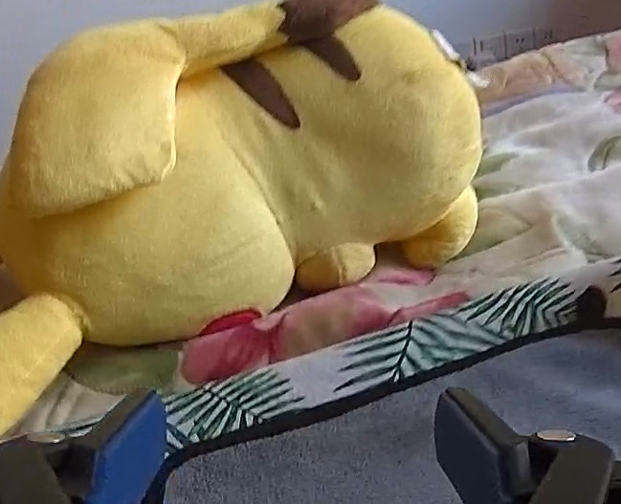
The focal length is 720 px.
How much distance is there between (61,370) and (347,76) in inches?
11.58

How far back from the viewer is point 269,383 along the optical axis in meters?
0.426

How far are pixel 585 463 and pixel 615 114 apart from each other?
0.751 m

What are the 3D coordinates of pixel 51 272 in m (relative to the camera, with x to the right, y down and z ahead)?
(-0.176, 0.014, 0.461)

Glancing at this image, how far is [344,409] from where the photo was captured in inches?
15.50

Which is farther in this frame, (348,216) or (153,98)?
(348,216)

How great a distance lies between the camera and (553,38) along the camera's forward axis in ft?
5.467

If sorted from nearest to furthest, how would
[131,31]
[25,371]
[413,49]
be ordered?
[25,371] → [131,31] → [413,49]

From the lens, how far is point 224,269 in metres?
0.493

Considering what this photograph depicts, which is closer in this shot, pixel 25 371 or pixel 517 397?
pixel 517 397

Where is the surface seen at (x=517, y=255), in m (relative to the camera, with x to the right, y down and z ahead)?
(0.165, 0.003, 0.555)

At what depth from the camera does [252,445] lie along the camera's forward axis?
373 millimetres

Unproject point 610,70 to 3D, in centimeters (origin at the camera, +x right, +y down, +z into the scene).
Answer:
(38.3, -23.0, 83.0)

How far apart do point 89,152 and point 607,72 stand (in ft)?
2.198

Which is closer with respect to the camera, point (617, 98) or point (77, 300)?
point (77, 300)

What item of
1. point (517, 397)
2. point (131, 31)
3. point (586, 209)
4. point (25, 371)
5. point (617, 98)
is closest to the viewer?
point (517, 397)

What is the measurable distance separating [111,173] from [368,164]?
0.617ft

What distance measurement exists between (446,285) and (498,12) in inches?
50.01

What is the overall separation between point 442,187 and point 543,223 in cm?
10.5

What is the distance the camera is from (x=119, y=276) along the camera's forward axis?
46.6 cm

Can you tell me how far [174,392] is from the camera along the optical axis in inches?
17.95

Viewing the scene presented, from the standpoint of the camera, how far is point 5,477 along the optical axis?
85 mm

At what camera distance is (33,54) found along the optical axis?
1384 millimetres
